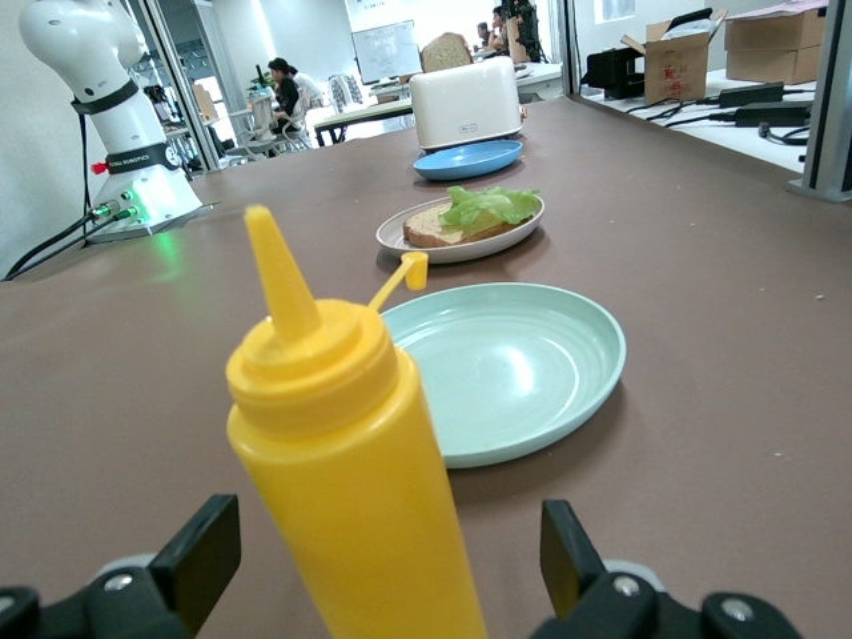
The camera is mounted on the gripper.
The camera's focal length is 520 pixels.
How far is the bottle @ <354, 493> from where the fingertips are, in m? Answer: 0.059 m.
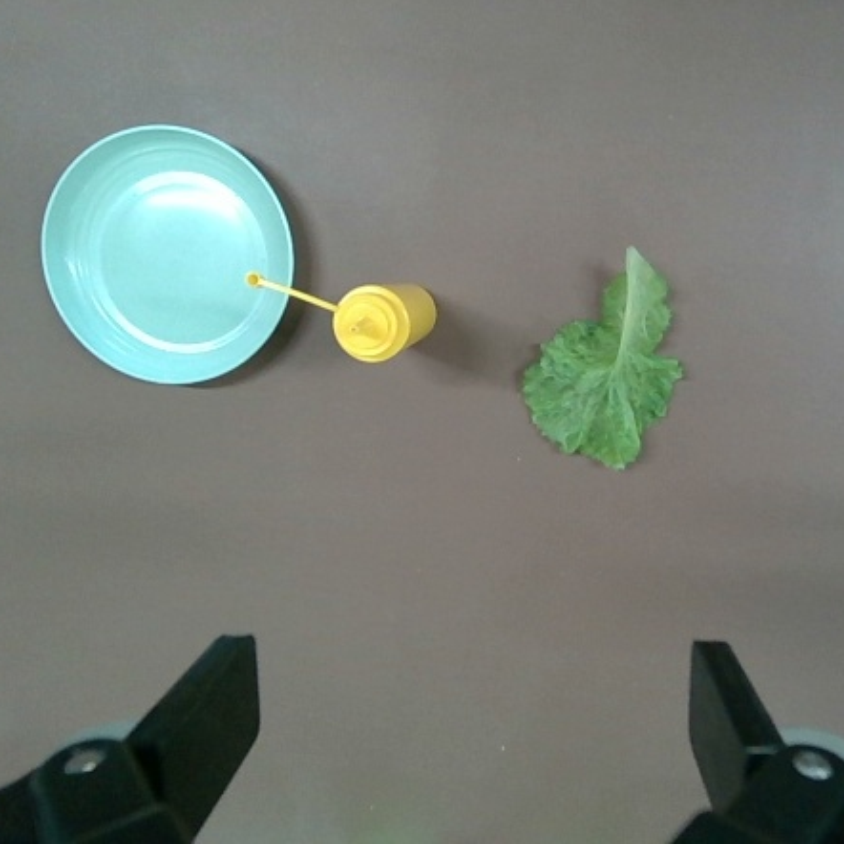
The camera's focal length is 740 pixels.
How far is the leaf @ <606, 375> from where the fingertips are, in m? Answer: 0.437 m.
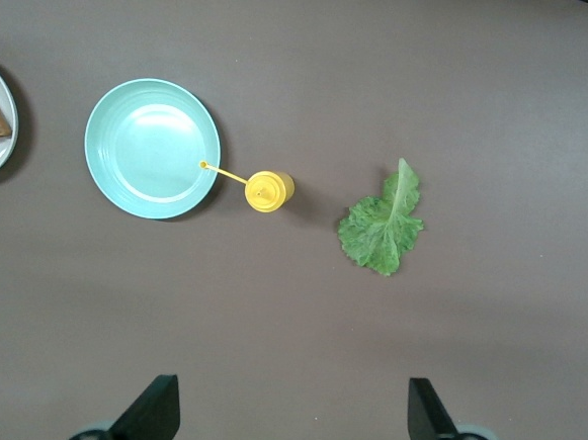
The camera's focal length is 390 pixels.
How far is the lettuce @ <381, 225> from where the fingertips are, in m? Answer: 0.442 m.
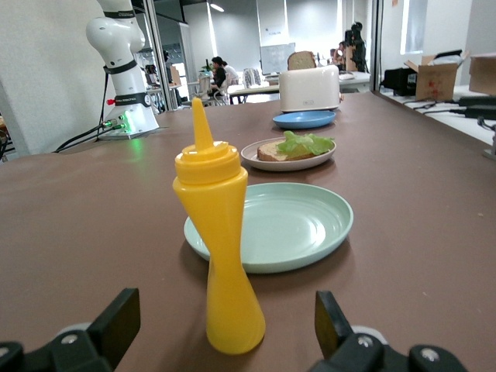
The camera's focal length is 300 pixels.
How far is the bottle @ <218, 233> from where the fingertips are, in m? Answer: 0.035 m.
